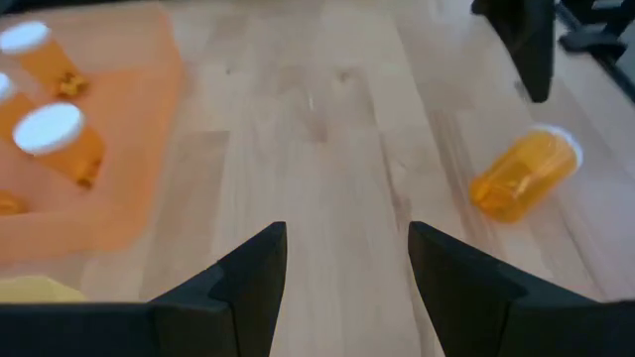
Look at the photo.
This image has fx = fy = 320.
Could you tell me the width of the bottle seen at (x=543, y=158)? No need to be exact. Around 4 cm, I'd say.
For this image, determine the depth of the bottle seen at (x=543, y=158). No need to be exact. It's about 22 cm away.
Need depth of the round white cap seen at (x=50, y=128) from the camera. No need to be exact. 23 cm or so.
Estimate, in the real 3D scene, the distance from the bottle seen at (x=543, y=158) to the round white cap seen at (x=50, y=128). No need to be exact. Somewhere around 35 cm.
